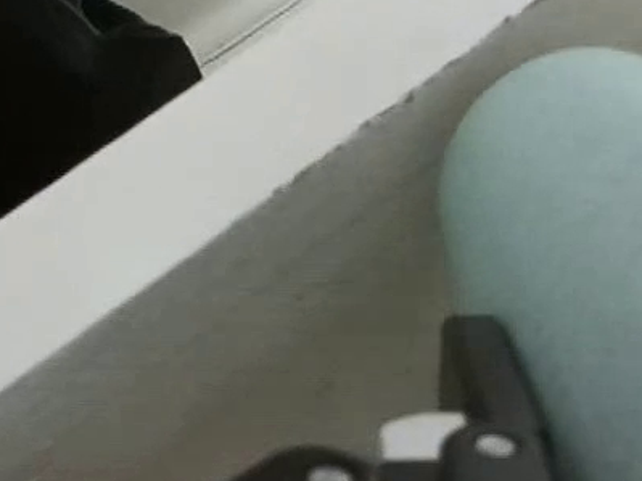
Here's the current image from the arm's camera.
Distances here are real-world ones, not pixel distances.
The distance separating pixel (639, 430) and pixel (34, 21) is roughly 0.333 m.
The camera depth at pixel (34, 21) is 0.412 m.
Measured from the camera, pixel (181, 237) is 0.219 m away.
